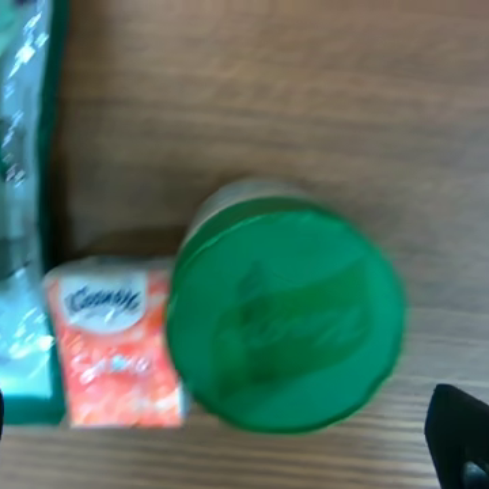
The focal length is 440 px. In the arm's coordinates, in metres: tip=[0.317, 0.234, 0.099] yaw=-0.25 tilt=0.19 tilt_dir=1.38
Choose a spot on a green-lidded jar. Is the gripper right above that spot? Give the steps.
Green-lidded jar: pixel (285, 313)
Where the gripper would land: (215, 350)
Offset right in the picture ≈ 0.018 m
Offset up in the picture ≈ 0.011 m
Picture right, in the arm's axes = (cos(yaw), sin(yaw)) = (cos(-0.25), sin(-0.25)) = (0.969, -0.247)
Picture up, in the arm's axes = (-sin(yaw), cos(yaw)) = (0.247, 0.969)
Move = offset right × picture right + offset up × picture up = 0.018 × (0.969, -0.247) + 0.011 × (0.247, 0.969) = (0.020, 0.006) m
Target = tip + move = (0.317, 0.234) + (0.020, 0.006) = (0.337, 0.240) m
Length of the move = √(0.020² + 0.006²) = 0.021 m
Lined up (within 0.02 m)? 0.021 ≥ 0.02, so no
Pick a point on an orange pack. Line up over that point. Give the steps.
Orange pack: pixel (114, 344)
Where the gripper would land: (215, 350)
Offset right in the picture ≈ -0.042 m
Offset up in the picture ≈ -0.028 m
Picture right, in the arm's axes = (cos(yaw), sin(yaw)) = (cos(-0.25), sin(-0.25)) = (0.969, -0.247)
Picture up, in the arm's axes = (-sin(yaw), cos(yaw)) = (0.247, 0.969)
Move = offset right × picture right + offset up × picture up = -0.042 × (0.969, -0.247) + (-0.028) × (0.247, 0.969) = (-0.048, -0.017) m
Target = tip + move = (0.317, 0.234) + (-0.048, -0.017) = (0.269, 0.217) m
Length of the move = √((-0.048)² + (-0.017)²) = 0.051 m
Lined up already (within 0.02 m)? 0.051 ≥ 0.02, so no
